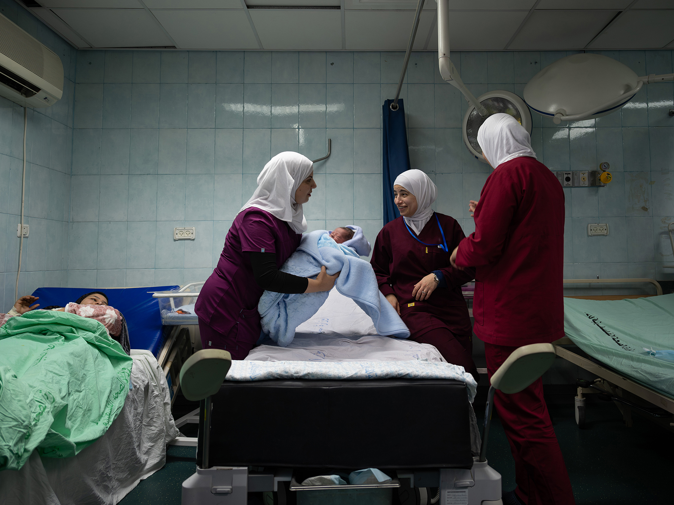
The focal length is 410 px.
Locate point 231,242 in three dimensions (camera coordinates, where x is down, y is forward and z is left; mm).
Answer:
(-43, 1749, 455)

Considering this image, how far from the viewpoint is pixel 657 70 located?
12.1 feet

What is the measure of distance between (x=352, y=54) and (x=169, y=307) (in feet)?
8.68

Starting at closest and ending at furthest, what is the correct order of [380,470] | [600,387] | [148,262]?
1. [380,470]
2. [600,387]
3. [148,262]

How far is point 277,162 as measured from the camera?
5.91ft

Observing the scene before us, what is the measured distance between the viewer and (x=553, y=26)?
3.30 metres

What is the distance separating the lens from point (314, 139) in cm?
360

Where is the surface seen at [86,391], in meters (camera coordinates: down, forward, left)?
(0.59, 1.72, 1.06)

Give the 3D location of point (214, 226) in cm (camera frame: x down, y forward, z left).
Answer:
(-23, 355, 107)

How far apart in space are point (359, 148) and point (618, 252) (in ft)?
8.02

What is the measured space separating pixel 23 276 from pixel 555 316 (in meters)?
3.56

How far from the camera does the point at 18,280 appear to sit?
3.01m

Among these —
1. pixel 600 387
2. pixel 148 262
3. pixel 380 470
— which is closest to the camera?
pixel 380 470

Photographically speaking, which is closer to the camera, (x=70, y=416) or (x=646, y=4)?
(x=70, y=416)

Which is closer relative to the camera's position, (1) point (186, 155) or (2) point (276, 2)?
(2) point (276, 2)

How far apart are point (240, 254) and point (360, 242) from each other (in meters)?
1.25

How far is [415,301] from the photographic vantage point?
2.13 metres

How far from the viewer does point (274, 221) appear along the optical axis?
173 centimetres

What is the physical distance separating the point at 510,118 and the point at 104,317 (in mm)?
2327

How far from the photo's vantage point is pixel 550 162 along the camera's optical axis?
3632 mm

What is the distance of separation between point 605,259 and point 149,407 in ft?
12.2

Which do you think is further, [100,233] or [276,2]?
[100,233]

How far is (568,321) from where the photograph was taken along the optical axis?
2.60 m
